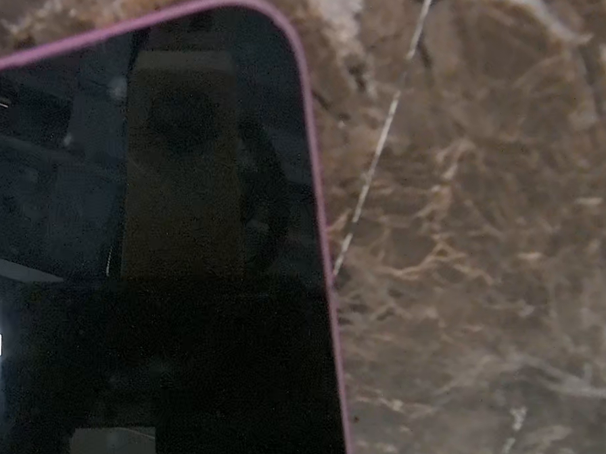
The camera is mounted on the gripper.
Checking: how far is the purple-edged phone located at column 119, row 244 from the surface at column 11, row 430?

46mm.

Is the surface at column 487, row 397 farther from the camera than the surface at column 247, row 238? Reply YES or NO.

YES.

How far back from the lens is the purple-edged phone located at column 119, row 244?

77mm.

distance from the surface at column 161, row 370 to the surface at column 596, row 340?

88mm.

Which one's nearer, the surface at column 596, row 340 or the surface at column 161, row 370?

The surface at column 161, row 370.

